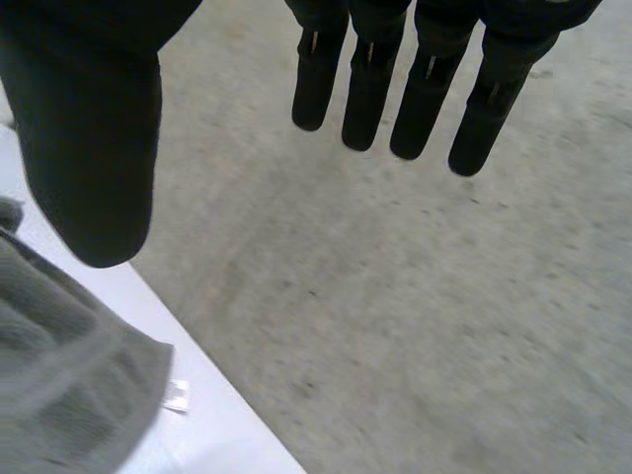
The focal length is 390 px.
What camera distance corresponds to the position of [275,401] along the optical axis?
512 mm

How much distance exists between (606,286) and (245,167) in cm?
48.6

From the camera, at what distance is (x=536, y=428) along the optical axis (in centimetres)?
41.8

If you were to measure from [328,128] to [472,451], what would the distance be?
1.465 ft

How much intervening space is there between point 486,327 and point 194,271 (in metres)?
0.41

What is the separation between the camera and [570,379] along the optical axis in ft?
1.37

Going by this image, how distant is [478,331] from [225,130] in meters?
0.46

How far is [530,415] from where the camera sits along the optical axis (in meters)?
0.42

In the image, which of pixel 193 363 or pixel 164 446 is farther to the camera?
pixel 193 363

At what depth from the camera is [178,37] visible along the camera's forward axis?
2.276 feet

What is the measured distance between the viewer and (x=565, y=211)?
449mm

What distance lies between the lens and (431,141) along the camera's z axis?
51.4 cm

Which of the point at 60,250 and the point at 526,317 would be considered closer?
the point at 526,317

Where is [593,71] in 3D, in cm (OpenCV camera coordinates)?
(33.9, -19.6, 46.4)

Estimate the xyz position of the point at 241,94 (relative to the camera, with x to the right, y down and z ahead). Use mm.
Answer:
(-114, -224, 623)

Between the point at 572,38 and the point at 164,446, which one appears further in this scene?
the point at 572,38

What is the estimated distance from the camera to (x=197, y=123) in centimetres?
63.9
